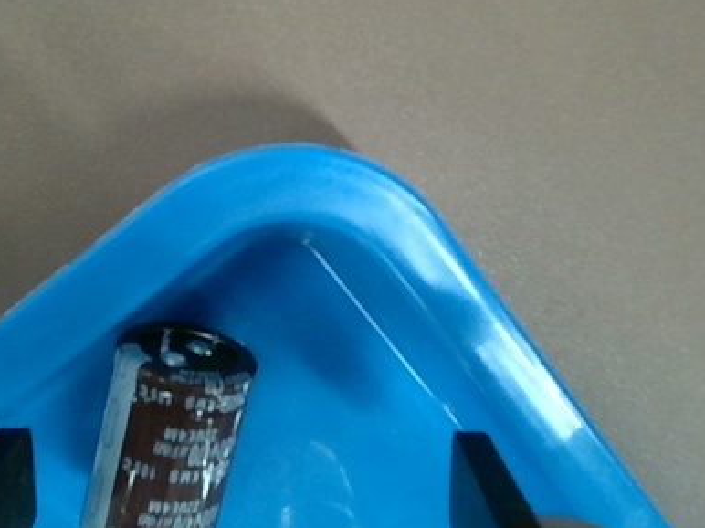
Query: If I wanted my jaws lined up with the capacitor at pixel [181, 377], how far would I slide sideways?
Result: left: 0.01 meters
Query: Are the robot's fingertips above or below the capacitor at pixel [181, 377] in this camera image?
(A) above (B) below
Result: (B) below
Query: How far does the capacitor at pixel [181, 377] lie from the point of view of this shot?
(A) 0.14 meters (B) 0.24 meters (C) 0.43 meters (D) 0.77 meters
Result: (A) 0.14 meters
